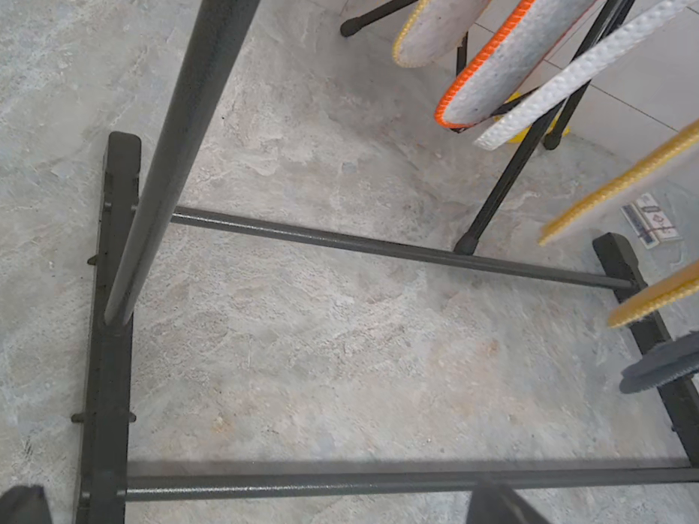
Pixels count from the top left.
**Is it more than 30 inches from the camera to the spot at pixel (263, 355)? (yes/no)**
No.

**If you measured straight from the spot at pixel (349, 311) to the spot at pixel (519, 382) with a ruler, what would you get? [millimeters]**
173 millimeters.

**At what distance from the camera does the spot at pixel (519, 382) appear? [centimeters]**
49.3 centimeters.

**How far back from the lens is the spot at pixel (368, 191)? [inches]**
19.8 inches.

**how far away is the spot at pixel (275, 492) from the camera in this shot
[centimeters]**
33.7 centimeters.

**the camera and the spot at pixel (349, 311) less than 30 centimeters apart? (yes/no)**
No.

